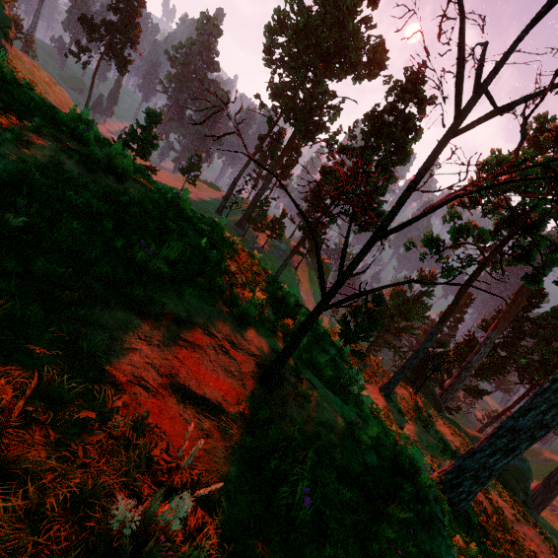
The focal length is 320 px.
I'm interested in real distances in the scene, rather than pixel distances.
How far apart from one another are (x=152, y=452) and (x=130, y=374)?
0.83m

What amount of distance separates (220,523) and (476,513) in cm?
1393

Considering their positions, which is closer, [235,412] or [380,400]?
[235,412]

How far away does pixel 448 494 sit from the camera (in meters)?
10.1

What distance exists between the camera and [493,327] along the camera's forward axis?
36593mm

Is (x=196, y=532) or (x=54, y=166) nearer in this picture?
(x=196, y=532)

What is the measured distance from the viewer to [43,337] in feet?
8.81

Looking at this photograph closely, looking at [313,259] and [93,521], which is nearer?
[93,521]

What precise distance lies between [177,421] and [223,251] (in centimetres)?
406

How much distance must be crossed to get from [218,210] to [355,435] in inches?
1730

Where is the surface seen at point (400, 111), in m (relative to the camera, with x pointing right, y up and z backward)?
(9.67, 13.25, -25.32)

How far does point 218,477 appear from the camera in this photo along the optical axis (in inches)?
103

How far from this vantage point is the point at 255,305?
5370 mm

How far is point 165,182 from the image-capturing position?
4674cm

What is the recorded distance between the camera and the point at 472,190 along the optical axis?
2343 millimetres

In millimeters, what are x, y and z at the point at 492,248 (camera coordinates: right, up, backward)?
(13099, 1825, -19273)

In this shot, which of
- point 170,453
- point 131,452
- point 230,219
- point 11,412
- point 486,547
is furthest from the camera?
point 230,219

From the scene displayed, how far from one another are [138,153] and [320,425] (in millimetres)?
36352

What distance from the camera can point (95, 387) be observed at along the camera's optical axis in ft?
8.50

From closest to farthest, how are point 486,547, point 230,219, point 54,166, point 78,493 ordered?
point 78,493 → point 54,166 → point 486,547 → point 230,219

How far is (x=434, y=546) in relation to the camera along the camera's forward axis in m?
4.56

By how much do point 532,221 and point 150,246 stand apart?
75.5ft

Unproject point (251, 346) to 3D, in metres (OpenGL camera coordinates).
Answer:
(-0.40, -1.00, -4.63)
